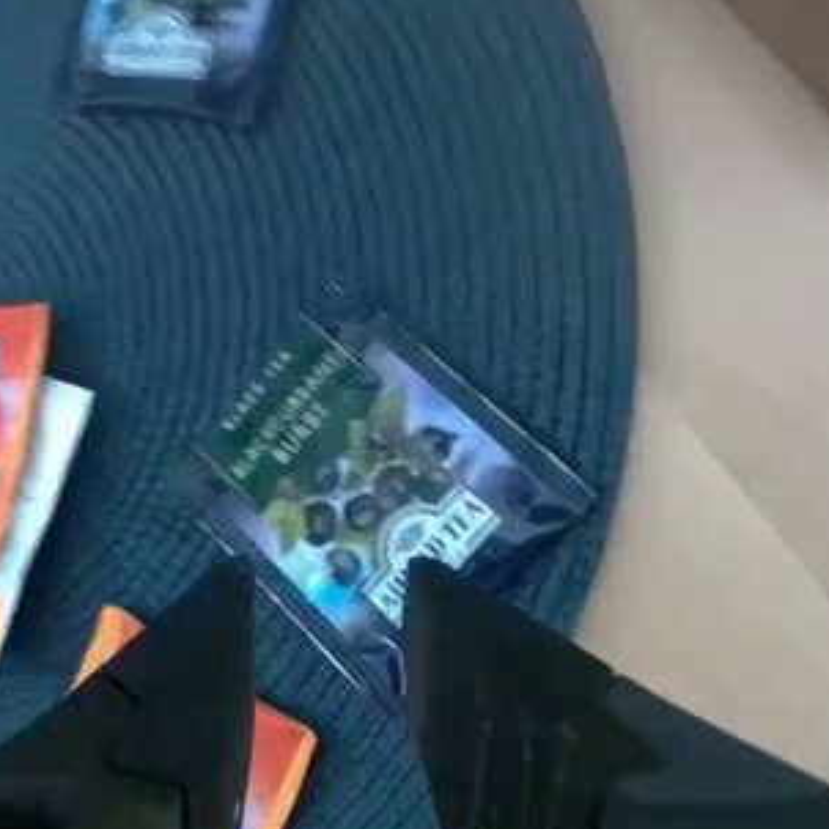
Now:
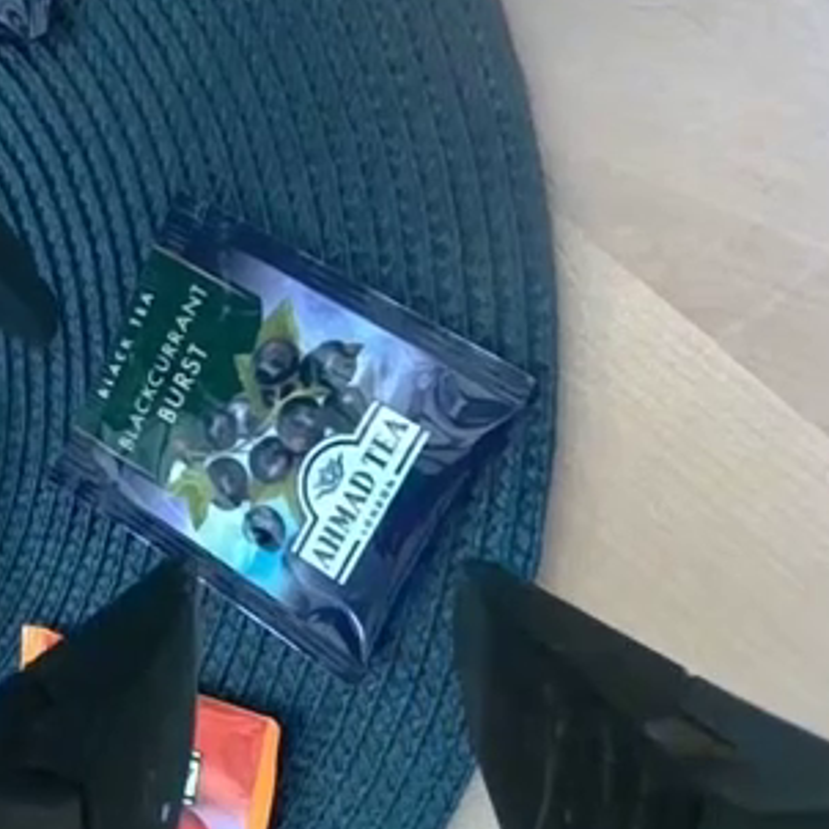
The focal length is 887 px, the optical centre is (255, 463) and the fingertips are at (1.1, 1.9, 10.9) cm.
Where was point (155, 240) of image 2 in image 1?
[301, 310]
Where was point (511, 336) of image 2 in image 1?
[584, 456]
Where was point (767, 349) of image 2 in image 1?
[788, 510]
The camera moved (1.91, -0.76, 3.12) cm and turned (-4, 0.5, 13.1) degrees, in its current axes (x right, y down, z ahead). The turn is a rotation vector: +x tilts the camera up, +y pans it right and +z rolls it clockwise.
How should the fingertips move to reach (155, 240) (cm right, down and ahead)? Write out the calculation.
In image 1: (301, 310)
Lens distortion: small
Corrected for the turn = (301, 310) rotated by (4, -0.5, -13.1) degrees = (250, 240)
Disparity in x = 250 - 155 = 95 px
Pixels from centre = 250 - 255 = -5 px
Depth = (focal length * move right - pixels from centre * move ahead) / disparity = (887 * 1.91 - (-5) * 3.12) / 95 = (1694.17 - (-15.6)) / 95 = 1709.77 / 95 = 18.0 cm
Right of the camera = (x - centre x) * depth / focal length = (155 - 255) * 18.0 / 887 = -2.0 cm
Down from the camera = (y - centre y) * depth / focal length = (240 - 463) * 18.0 / 887 = -4.5 cm
Offset = (right, down, depth) - fingertips = (-2.0, -4.5, 18.0) - (1.1, 1.9, 10.9) = (-3.1, -6.4, 7.1) cm
Is that point where the fingertips would close? no
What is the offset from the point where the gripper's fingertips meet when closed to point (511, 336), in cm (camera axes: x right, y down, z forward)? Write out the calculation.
In image 1: (584, 456)
Lens distortion: small
Corrected for the turn = (584, 456) rotated by (4, -0.5, -13.1) degrees = (560, 321)
Disparity in x = 560 - 511 = 49 px
Pixels from centre = 560 - 255 = 305 px
Depth = (focal length * move right - pixels from centre * move ahead) / disparity = (887 * 1.91 - 305 * 3.12) / 49 = (1694.17 - 951.6) / 49 = 742.57 / 49 = 15.2 cm
Right of the camera = (x - centre x) * depth / focal length = (511 - 255) * 15.2 / 887 = 4.4 cm
Down from the camera = (y - centre y) * depth / focal length = (336 - 463) * 15.2 / 887 = -2.2 cm
Offset = (right, down, depth) - fingertips = (4.4, -2.2, 15.2) - (1.1, 1.9, 10.9) = (3.3, -4.1, 4.3) cm
Is that point where the fingertips would close? no
